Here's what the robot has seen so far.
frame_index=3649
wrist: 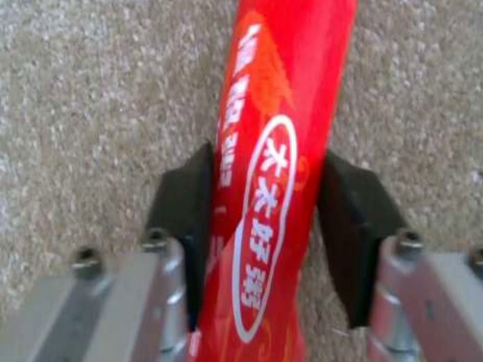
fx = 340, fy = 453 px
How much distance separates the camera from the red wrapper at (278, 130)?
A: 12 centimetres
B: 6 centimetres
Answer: A: 12 centimetres
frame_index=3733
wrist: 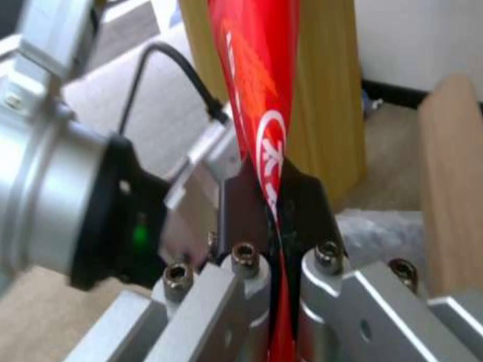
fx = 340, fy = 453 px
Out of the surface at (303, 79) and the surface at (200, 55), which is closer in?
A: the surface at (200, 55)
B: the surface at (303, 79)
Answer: A: the surface at (200, 55)
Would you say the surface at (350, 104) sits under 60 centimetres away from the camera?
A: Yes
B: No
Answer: B: No
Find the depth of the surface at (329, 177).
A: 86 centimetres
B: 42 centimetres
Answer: A: 86 centimetres
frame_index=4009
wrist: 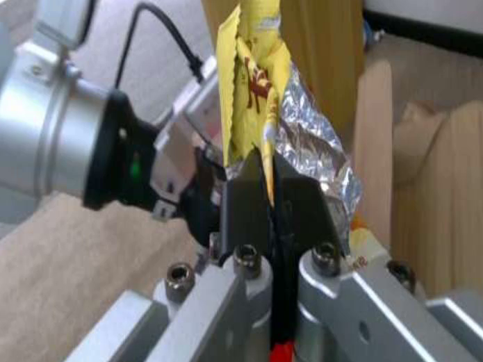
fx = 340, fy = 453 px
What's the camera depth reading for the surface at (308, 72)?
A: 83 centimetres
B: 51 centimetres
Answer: A: 83 centimetres
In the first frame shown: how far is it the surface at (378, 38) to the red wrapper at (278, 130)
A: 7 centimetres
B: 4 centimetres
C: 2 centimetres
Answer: A: 7 centimetres
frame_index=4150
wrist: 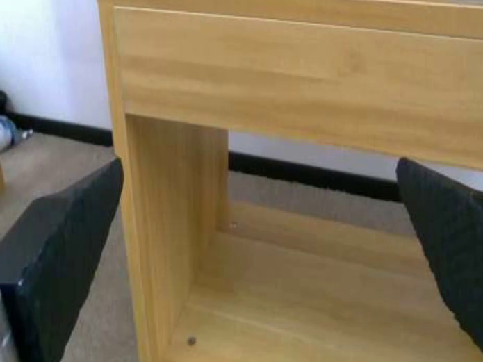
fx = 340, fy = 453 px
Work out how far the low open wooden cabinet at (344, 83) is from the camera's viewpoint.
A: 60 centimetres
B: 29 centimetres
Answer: B: 29 centimetres
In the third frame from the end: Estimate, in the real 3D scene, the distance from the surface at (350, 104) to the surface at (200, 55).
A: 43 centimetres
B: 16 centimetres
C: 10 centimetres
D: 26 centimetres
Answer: A: 43 centimetres
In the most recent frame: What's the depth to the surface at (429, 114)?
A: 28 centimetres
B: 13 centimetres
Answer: A: 28 centimetres
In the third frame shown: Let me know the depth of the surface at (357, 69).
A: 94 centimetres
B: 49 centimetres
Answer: A: 94 centimetres
